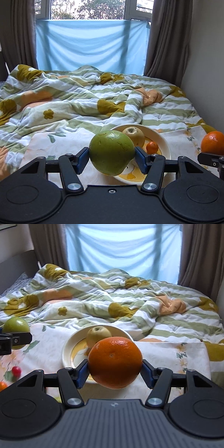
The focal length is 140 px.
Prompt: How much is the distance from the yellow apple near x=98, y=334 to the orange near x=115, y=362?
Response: 235 mm

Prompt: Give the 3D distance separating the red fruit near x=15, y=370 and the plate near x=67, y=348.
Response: 171 mm

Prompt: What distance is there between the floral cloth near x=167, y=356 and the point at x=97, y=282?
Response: 854 mm

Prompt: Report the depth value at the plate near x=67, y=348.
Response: 360 mm

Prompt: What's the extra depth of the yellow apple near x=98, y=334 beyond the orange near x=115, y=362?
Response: 230 mm

